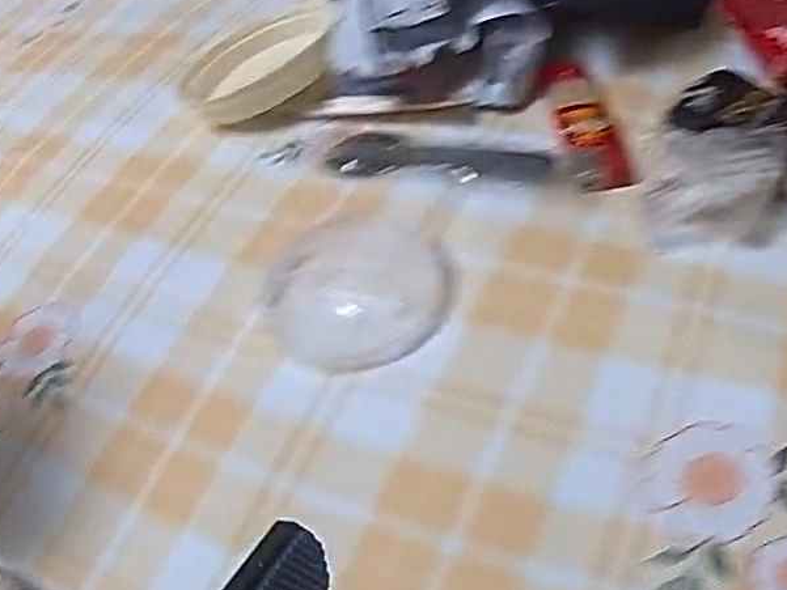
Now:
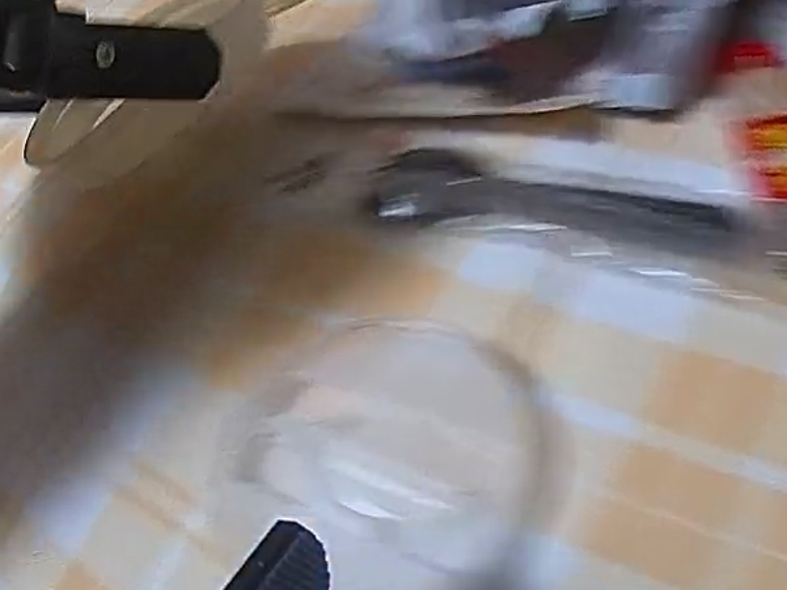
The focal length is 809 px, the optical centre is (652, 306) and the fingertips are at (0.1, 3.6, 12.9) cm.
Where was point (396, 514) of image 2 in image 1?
[367, 311]
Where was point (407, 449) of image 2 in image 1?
[372, 281]
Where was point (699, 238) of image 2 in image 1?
[532, 173]
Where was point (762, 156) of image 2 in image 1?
[568, 127]
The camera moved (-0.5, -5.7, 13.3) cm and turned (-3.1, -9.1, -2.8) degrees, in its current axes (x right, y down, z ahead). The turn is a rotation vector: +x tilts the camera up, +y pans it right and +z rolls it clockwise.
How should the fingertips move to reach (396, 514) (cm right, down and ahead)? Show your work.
In image 1: (367, 311)
Lens distortion: large, but it mostly cancels out here
Without the rotation = (367, 311) rotated by (3.1, 9.1, 2.8) degrees = (506, 258)
Shift in y = 258 − 514 = -256 px
Pixels from centre = 258 − 306 = -48 px
Depth = (focal length × move down − pixels from centre × move ahead) / shift = (809 × (-5.7) − (-48) × 13.3) / (-256) = (-4611.3 − (-638.4)) / (-256) = -3972.9 / (-256) = 15.5 cm
Right of the camera ≈ -5.2 cm
Down from the camera ≈ 4.2 cm
Offset = (right, down, depth) − fingertips = (-5.2, 4.2, 15.5) − (0.1, 3.6, 12.9) = (-5.3, 0.6, 2.6) cm
Between the fingers? no
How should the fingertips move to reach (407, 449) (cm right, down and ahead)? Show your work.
In image 1: (372, 281)
Lens distortion: small
Without the rotation = (372, 281) rotated by (3.1, 9.1, 2.8) degrees = (511, 229)
Shift in y = 229 − 449 = -220 px
Pixels from centre = 229 − 306 = -77 px
Depth = (focal length × move down − pixels from centre × move ahead) / shift = (809 × (-5.7) − (-77) × 13.3) / (-220) = (-4611.3 − (-1024.1)) / (-220) = -3587.2 / (-220) = 16.3 cm
Right of the camera ≈ -5.2 cm
Down from the camera ≈ 3.0 cm
Offset = (right, down, depth) − fingertips = (-5.2, 3.0, 16.3) − (0.1, 3.6, 12.9) = (-5.3, -0.6, 3.4) cm
Between the fingers? no
